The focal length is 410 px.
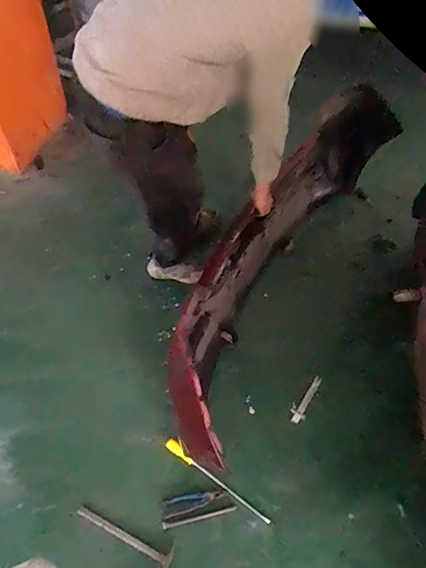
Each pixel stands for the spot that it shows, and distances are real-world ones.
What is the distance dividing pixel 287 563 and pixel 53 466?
2.533 feet

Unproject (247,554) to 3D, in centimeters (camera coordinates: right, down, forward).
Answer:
(10.0, 79.4, 118.9)

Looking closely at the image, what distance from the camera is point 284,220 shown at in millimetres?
2034

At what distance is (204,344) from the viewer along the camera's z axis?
5.061 feet

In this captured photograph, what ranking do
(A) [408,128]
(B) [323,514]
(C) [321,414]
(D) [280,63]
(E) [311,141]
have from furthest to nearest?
(A) [408,128] → (E) [311,141] → (C) [321,414] → (B) [323,514] → (D) [280,63]

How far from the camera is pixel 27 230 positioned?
78.15 inches

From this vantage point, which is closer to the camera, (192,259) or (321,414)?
(321,414)

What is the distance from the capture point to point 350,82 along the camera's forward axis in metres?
1.721

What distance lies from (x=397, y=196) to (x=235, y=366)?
1.246m

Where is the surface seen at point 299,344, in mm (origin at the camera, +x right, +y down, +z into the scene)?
(325, 229, 1520)

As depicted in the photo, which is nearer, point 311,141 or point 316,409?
point 316,409

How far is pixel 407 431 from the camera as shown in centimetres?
128.1

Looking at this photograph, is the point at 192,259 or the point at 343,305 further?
the point at 192,259

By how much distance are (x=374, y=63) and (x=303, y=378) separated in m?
1.312

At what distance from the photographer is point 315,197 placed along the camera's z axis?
6.562ft

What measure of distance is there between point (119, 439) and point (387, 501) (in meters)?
0.858

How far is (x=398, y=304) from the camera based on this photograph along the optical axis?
1.441 meters

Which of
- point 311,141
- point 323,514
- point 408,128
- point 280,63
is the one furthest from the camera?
point 408,128

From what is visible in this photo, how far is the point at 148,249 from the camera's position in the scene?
1.777 metres

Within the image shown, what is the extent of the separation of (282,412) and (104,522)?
2.205 feet

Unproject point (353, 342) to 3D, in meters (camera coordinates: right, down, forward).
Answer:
(0.511, 0.212, 1.475)

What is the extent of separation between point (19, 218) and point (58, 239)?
0.818ft

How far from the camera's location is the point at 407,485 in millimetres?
1203
